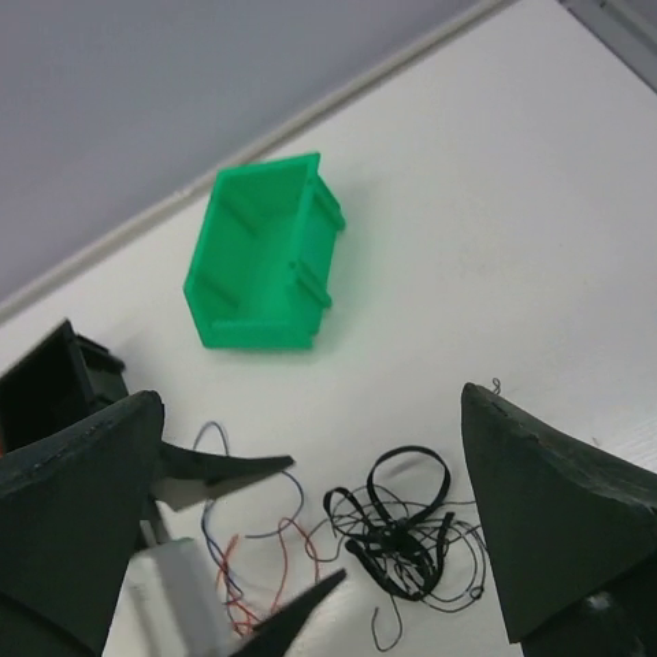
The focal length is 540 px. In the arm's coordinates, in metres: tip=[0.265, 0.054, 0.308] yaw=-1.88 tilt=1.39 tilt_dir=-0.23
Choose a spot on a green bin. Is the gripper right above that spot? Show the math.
Green bin: pixel (258, 294)
Where the gripper would land: (499, 535)
Error right in the image ≈ -0.207 m
Error up in the image ≈ 0.252 m
Image right, in the arm's axes = (cos(yaw), sin(yaw)) = (cos(-1.88), sin(-1.88)) = (-0.304, -0.953)
Image up, in the arm's axes = (-sin(yaw), cos(yaw)) = (0.953, -0.304)
Move = error right × image right + error up × image up = -0.207 × (-0.304, -0.953) + 0.252 × (0.953, -0.304) = (0.303, 0.121) m
Target = tip + move = (0.265, 0.054) + (0.303, 0.121) = (0.568, 0.175) m
Distance to move = √(0.303² + 0.121²) = 0.326 m
Lined up (within 0.02 m)? 0.326 ≥ 0.02, so no
